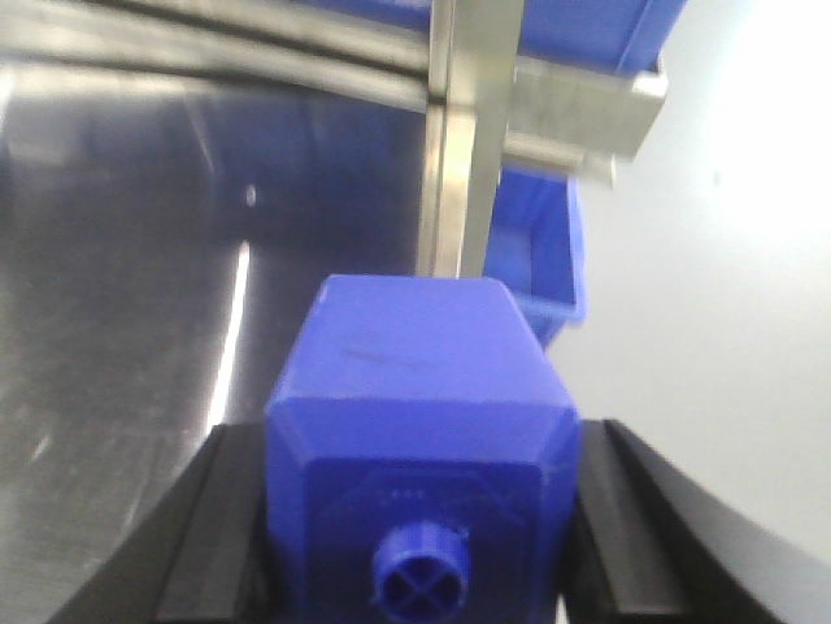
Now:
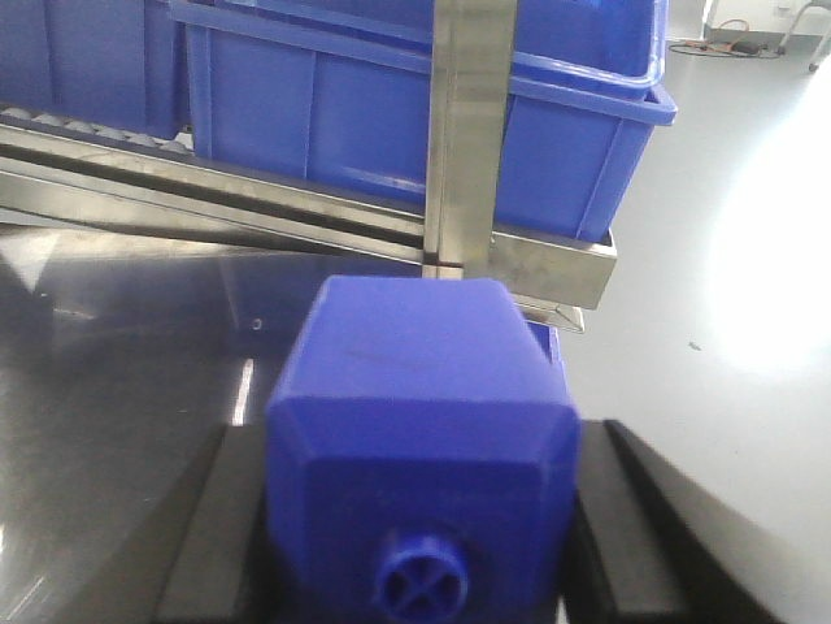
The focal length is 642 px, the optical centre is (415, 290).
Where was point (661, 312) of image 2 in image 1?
[685, 140]
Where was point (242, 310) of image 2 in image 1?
[203, 168]
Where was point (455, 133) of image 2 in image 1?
out of view
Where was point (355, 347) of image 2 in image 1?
moved
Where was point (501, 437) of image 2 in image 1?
moved
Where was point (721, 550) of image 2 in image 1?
on the gripper
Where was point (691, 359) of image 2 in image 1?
[712, 193]
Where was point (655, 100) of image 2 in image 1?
out of view
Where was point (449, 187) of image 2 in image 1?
[462, 5]
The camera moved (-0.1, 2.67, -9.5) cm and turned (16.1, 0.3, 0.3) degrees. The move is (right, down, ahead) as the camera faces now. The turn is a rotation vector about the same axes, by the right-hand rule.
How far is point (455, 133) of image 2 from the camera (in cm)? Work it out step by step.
In image 1: out of view, so can't triangulate
Estimated depth ~ 54.7 cm
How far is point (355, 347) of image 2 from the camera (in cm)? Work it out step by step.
In image 1: it moved, so can't triangulate
Estimated depth ~ 9.3 cm
